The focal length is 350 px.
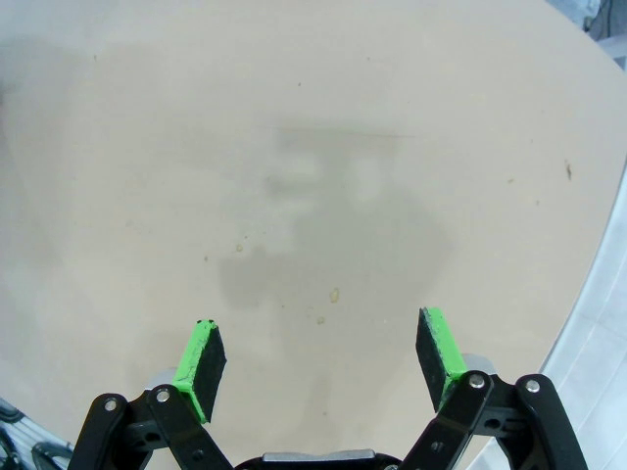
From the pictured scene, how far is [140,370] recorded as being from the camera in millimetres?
271

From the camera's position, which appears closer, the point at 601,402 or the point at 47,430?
the point at 47,430

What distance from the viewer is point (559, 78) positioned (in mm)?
234

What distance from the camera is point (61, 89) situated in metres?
0.22

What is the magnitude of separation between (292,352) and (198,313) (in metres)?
0.08

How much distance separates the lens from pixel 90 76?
0.22m

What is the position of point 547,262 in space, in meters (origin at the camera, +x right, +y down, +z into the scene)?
(0.209, 0.019, 0.270)

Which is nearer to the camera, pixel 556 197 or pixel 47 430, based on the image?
pixel 556 197

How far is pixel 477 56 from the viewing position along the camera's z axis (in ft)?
0.75

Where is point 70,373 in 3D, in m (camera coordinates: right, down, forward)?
(-0.236, 0.127, 0.269)

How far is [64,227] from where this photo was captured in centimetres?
24.1

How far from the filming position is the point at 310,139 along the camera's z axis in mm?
239

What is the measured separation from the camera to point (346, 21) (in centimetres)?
22.1

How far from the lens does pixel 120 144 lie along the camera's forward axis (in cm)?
23.1

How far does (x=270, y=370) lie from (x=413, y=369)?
0.400 feet

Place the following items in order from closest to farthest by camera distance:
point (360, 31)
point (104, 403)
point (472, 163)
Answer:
point (104, 403)
point (360, 31)
point (472, 163)

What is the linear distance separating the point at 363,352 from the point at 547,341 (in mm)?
191

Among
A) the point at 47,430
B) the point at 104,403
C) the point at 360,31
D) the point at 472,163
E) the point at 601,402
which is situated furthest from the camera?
the point at 601,402

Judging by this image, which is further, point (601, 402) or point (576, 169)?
point (601, 402)

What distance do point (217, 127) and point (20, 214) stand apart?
19.9 centimetres

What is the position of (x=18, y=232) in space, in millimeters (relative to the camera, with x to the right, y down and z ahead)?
(-264, -8, 238)

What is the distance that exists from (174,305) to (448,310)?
0.719 ft

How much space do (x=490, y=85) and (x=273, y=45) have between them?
0.17 metres
